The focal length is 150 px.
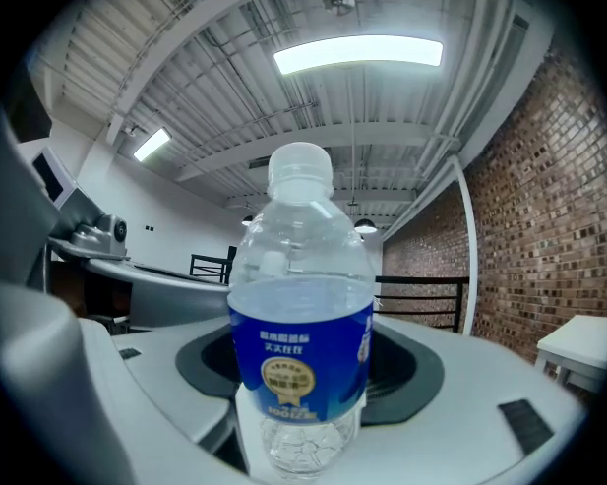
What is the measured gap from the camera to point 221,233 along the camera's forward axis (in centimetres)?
416.2

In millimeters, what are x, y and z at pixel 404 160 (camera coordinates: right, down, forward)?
(1697, -1366, 1999)

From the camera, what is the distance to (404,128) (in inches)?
52.76

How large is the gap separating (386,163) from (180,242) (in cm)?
464.1

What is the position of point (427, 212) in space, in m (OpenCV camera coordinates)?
(2.319, -0.543, 2.262)

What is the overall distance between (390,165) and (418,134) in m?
0.800

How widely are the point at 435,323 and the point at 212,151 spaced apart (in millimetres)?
4577

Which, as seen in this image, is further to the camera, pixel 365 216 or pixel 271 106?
pixel 365 216

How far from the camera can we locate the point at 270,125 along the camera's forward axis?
1745 mm

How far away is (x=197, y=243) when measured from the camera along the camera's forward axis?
343.5 centimetres

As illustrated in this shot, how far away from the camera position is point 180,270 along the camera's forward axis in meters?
3.030

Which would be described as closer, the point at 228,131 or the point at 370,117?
the point at 370,117

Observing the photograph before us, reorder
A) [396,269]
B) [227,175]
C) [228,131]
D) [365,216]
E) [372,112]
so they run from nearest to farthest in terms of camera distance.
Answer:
[372,112] < [228,131] < [227,175] < [396,269] < [365,216]

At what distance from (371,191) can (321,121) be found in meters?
1.976

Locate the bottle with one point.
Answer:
(301, 323)

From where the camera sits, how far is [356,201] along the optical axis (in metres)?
3.130

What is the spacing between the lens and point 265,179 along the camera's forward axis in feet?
8.641

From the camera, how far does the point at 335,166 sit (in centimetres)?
229.3
